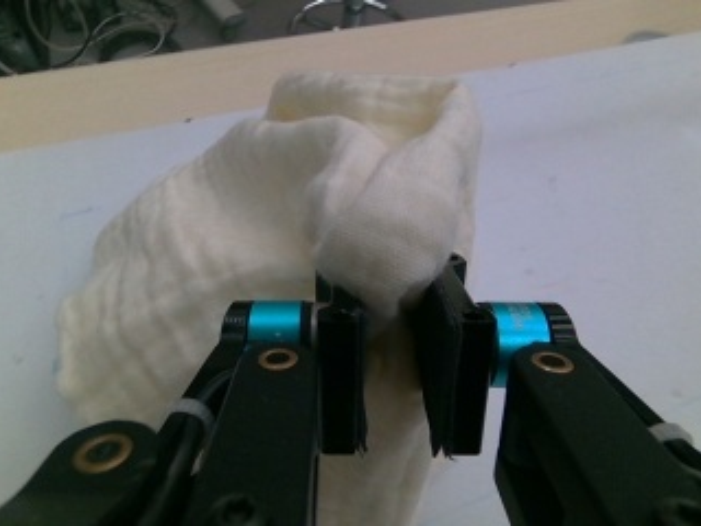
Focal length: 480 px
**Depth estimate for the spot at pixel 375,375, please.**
Its depth is about 4.1 in.

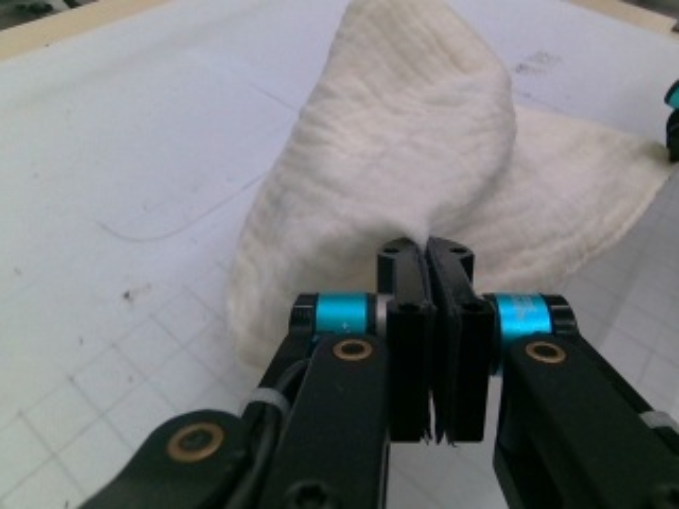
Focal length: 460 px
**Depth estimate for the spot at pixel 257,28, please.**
Its depth is about 15.8 in.

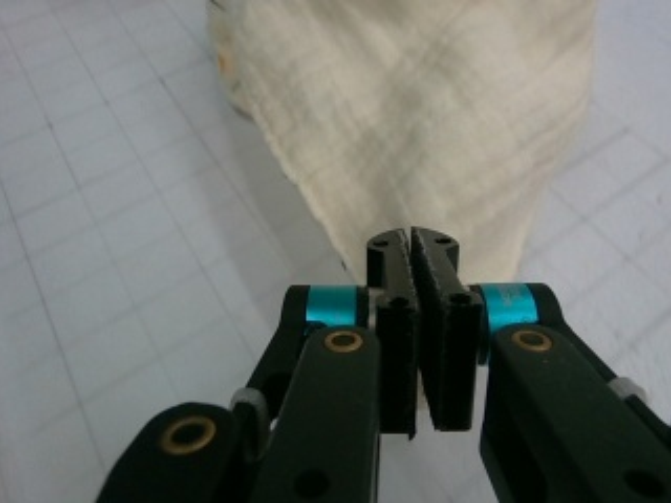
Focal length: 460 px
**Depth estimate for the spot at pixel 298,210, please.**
Its depth is about 6.4 in.

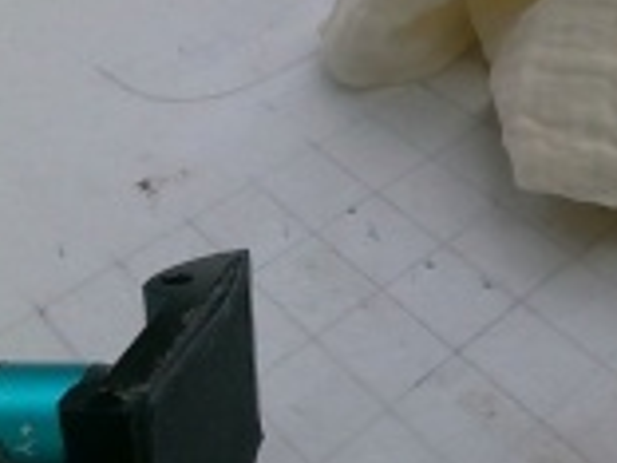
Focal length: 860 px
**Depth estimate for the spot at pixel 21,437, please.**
Its depth is about 3.1 in.

